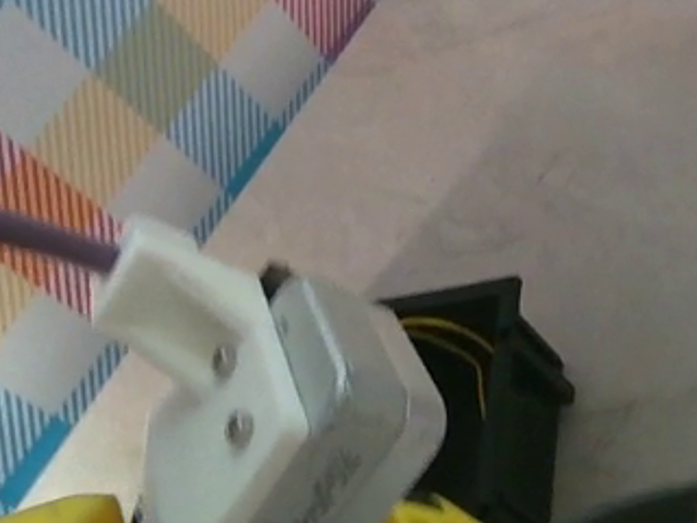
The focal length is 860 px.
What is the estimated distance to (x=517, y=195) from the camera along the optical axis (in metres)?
0.586

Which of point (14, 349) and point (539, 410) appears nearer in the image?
point (539, 410)

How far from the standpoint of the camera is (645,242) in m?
0.500

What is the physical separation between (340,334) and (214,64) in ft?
2.301

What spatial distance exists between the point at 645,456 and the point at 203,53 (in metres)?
0.556

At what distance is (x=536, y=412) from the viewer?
449 millimetres

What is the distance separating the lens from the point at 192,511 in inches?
6.10

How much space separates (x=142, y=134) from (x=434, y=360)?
0.410m

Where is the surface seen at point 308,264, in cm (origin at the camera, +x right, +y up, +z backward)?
(-3.1, -0.2, -68.3)

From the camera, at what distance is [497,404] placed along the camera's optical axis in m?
0.405

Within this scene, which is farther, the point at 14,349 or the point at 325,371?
the point at 14,349

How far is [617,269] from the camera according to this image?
50.3 centimetres

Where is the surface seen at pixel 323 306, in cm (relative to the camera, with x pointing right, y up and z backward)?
(-0.4, -0.8, -16.1)

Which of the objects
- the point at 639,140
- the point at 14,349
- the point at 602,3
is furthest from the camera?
the point at 14,349

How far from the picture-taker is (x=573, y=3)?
668 mm

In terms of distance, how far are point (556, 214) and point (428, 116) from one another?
0.596ft

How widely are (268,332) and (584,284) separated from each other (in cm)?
38.5

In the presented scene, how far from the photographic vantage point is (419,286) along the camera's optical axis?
594mm

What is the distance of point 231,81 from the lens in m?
0.830

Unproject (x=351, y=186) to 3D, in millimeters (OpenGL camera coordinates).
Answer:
(3, 62, -707)

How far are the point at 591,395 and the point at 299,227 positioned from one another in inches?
12.64

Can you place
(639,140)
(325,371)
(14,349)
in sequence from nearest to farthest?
1. (325,371)
2. (639,140)
3. (14,349)
